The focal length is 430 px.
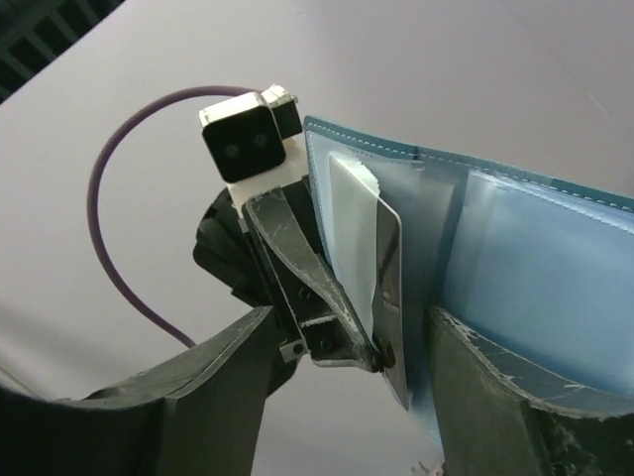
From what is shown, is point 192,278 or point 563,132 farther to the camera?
point 563,132

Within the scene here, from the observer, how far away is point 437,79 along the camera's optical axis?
0.762 meters

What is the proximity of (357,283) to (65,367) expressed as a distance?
693mm

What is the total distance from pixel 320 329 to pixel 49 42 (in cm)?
346.6

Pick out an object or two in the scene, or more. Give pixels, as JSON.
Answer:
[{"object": "card holder", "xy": [571, 269]}]

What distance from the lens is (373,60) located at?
2.469ft

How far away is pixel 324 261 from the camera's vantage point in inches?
8.20

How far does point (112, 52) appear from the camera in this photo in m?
0.715

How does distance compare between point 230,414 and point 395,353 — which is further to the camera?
point 395,353

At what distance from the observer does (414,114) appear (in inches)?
29.80

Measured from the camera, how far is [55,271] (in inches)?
27.60

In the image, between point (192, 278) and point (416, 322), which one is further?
point (192, 278)

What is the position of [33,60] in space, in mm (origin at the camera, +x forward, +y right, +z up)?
(2930, -1823, 1141)

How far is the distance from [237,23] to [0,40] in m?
2.971

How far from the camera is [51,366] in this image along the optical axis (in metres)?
0.698

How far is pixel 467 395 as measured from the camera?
0.092 meters

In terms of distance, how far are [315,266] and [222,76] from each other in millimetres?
614

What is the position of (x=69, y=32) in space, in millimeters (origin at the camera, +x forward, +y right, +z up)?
(2940, -1602, 1339)
